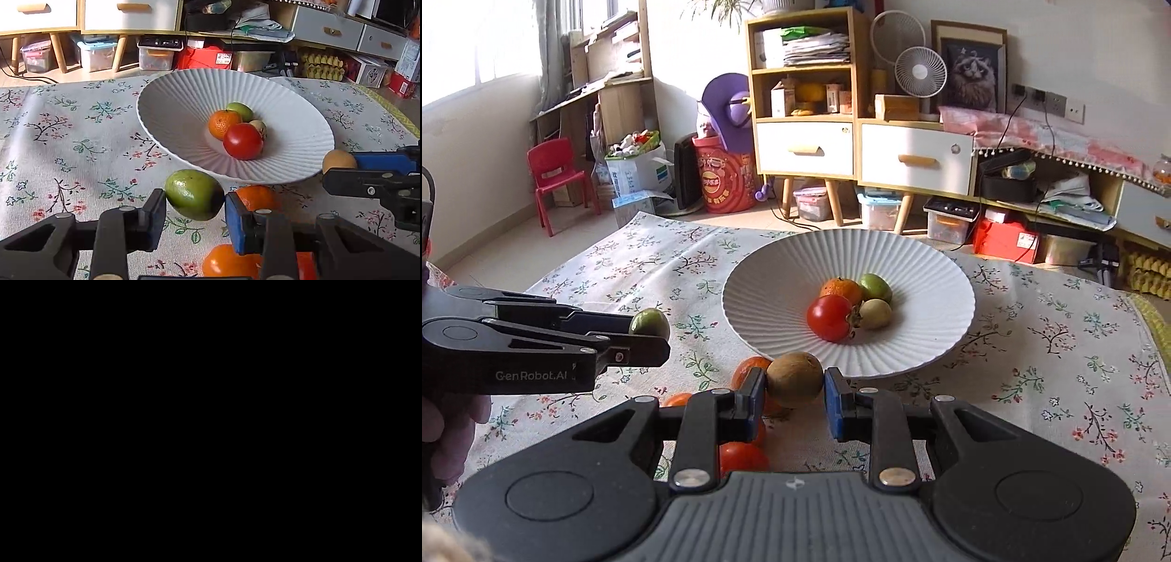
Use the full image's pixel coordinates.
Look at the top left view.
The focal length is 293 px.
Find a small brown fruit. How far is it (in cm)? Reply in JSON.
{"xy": [338, 160], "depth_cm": 17.5}
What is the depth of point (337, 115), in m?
0.41
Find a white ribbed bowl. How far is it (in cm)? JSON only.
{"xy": [297, 112], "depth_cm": 33.4}
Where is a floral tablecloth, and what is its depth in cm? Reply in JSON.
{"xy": [7, 144], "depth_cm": 25.5}
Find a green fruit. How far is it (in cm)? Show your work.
Position in the image: (193, 194)
Opposite edges: (182, 215), (204, 173)
Size in the image = √((204 − 182)² + (215 − 173)²) = 47 px
Real size ≈ 2.4 cm
Distance = focal length × real size ÷ size in the image = 293 × 2.4 ÷ 47 = 15.0 cm
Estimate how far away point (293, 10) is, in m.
1.18
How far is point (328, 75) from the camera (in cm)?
145.4
